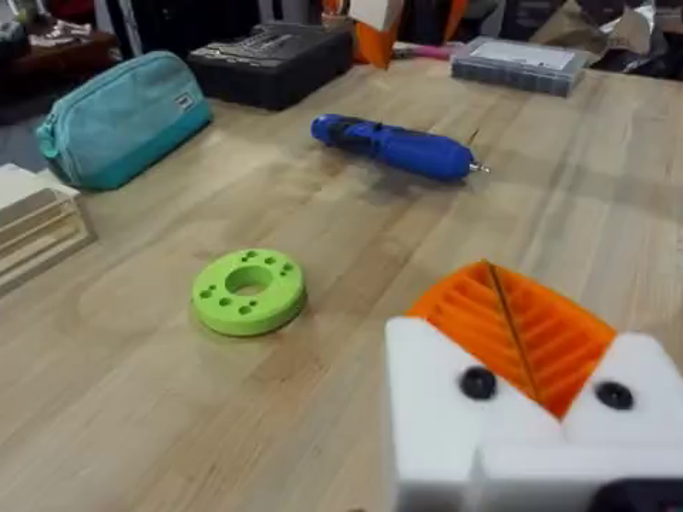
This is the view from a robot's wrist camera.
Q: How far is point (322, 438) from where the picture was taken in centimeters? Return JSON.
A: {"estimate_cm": 32.6}
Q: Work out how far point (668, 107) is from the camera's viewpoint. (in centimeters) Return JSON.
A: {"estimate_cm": 72.2}
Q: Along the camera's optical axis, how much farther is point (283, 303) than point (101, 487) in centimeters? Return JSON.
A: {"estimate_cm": 8.9}
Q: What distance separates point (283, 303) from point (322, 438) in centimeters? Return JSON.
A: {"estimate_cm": 11.0}
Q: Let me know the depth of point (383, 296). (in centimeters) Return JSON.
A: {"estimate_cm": 42.9}
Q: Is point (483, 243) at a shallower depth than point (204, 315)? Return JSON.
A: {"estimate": false}
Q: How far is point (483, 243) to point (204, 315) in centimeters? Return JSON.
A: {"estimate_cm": 25.9}
